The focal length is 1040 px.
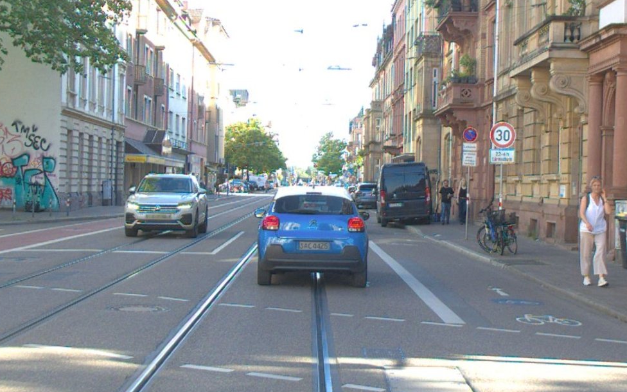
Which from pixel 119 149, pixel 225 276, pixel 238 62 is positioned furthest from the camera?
pixel 238 62

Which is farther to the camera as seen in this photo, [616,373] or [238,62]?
[238,62]

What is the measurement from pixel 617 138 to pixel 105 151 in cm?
3801

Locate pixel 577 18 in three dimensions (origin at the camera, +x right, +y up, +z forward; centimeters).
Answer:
(638, 408, 2487)

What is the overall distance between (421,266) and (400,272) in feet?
4.77

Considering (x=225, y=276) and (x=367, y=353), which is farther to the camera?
(x=225, y=276)

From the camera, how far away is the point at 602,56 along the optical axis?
23625 millimetres

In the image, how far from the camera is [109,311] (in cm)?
1207

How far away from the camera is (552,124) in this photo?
29063 mm

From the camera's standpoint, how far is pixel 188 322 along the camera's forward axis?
11333 millimetres

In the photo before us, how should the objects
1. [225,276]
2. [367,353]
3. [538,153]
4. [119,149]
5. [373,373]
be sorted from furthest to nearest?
[119,149] → [538,153] → [225,276] → [367,353] → [373,373]

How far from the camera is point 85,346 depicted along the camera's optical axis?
31.5 feet

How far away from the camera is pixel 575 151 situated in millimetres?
26828

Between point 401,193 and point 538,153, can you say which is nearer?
point 538,153

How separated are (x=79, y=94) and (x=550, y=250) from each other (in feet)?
96.7

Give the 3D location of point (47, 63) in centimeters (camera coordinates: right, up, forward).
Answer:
(-977, 466, 3830)

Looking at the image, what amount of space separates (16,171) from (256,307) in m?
34.9

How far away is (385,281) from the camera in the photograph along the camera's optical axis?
16869 millimetres

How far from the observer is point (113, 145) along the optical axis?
57942 mm

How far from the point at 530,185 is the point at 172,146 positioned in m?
43.4

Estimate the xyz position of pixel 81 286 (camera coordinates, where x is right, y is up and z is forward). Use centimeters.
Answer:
(-333, -124, 1493)

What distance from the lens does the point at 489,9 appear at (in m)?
40.4

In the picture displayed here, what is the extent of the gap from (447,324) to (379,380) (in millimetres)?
3504
